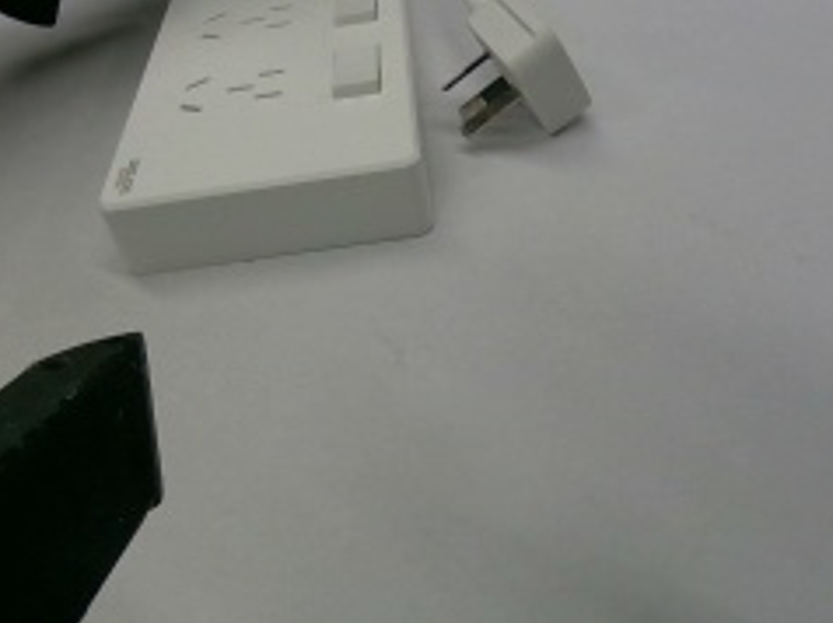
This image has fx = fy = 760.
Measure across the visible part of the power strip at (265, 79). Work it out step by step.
Physical size ≈ 8.4 cm
Endpoints: (137, 95), (412, 61)
Apparent size = √((412 − 137)² + (95 − 61)²) = 277 px
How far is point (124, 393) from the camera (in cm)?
8.6
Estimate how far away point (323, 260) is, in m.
0.205
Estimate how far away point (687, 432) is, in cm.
15.6
